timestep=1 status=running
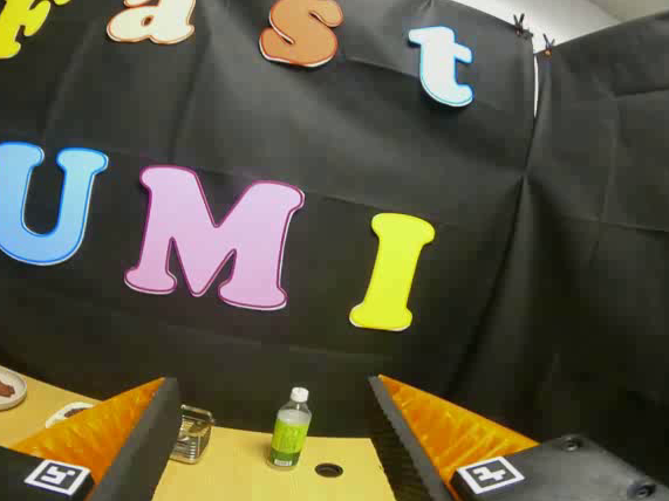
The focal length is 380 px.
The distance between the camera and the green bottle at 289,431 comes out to 59.7 cm.
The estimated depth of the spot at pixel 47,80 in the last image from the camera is 64.0 cm.
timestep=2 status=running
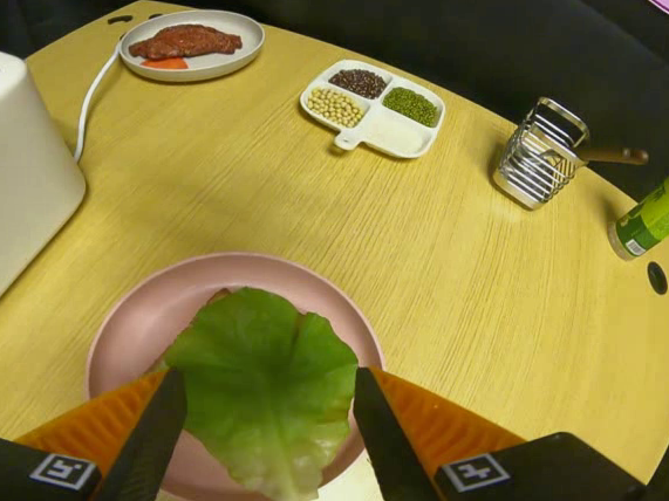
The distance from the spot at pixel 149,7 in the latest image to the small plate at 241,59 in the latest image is 35.5 cm.
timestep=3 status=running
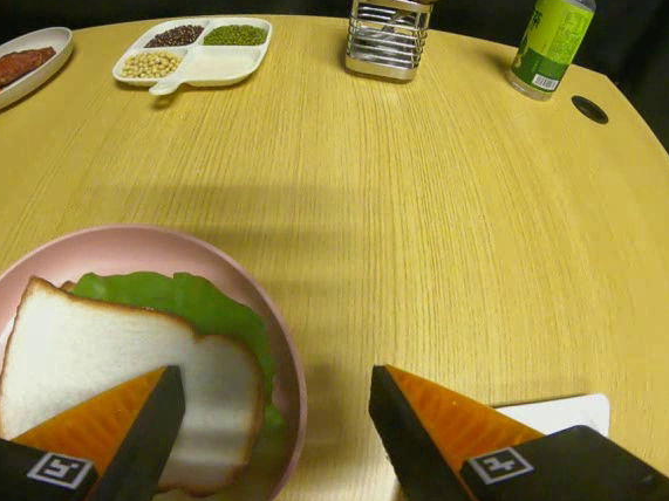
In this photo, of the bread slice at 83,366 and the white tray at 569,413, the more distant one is the white tray.
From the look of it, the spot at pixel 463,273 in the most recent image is 24.3 cm from the camera.
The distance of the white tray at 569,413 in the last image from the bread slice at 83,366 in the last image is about 27.5 cm.
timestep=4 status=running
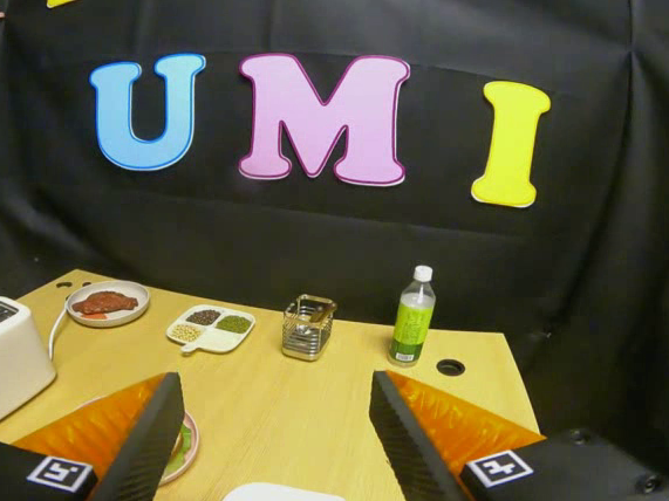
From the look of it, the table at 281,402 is 56.2 cm from the camera.
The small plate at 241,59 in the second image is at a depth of 40.8 cm.
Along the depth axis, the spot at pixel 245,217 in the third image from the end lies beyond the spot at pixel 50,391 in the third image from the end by 11.4 cm.
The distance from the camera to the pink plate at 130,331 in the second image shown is 23.2 cm.
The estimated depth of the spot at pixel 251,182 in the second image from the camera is 34.6 cm.
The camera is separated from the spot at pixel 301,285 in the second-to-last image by 22.8 cm.
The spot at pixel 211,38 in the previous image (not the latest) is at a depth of 35.0 cm.
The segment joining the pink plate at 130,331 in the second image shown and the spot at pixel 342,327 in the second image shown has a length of 14.9 cm.
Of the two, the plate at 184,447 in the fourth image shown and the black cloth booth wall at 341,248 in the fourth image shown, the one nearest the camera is the plate.
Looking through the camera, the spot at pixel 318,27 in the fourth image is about 65.6 cm away.
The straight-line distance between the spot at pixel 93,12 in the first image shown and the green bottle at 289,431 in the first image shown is 117.8 cm.
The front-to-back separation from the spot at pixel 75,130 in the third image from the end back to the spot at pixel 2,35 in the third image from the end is 14.1 cm.
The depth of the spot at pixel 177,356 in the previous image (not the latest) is 16.1 cm.
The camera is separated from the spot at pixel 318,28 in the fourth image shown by 65.6 cm.
